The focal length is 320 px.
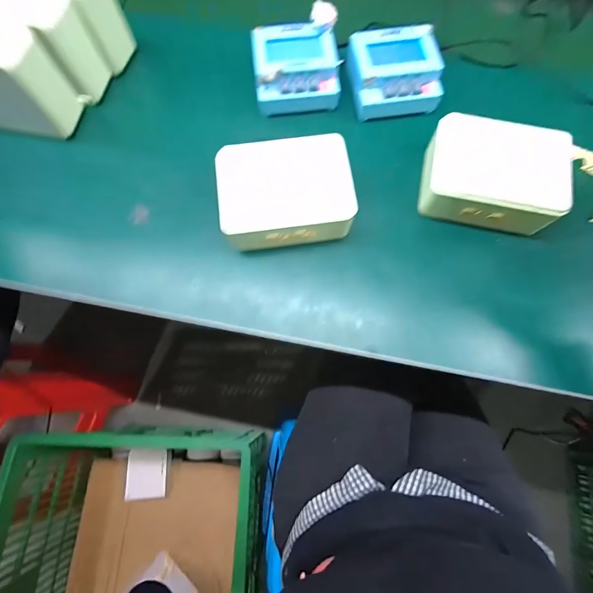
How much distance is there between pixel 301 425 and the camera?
482 millimetres

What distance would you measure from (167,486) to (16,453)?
0.324 meters

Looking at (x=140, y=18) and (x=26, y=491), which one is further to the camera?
(x=26, y=491)

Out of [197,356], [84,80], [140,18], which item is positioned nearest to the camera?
[84,80]

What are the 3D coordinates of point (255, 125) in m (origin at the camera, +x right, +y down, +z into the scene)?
(-0.063, -0.259, 0.488)

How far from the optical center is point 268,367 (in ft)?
3.451

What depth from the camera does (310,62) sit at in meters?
0.405

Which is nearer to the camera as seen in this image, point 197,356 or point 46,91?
point 46,91

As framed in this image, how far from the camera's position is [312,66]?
1.325 ft

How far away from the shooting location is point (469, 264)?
15.91 inches

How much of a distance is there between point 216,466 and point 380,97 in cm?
89.5

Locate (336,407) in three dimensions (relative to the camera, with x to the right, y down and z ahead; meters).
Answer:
(0.057, 0.157, 0.459)

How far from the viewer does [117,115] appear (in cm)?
45.2

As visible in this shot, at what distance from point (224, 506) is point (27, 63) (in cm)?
92.0

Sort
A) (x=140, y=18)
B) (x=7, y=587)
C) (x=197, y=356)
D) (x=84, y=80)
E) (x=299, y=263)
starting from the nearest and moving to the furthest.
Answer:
(x=299, y=263), (x=84, y=80), (x=140, y=18), (x=7, y=587), (x=197, y=356)

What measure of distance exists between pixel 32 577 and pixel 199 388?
1.718 ft

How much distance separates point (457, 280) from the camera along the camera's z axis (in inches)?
16.02

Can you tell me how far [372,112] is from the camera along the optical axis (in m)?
0.419

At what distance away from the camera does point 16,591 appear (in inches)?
24.85

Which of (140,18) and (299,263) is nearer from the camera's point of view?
(299,263)

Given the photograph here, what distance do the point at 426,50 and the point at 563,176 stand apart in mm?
226

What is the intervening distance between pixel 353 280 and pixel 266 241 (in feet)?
0.358

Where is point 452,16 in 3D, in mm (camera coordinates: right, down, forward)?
(246, -442, 509)
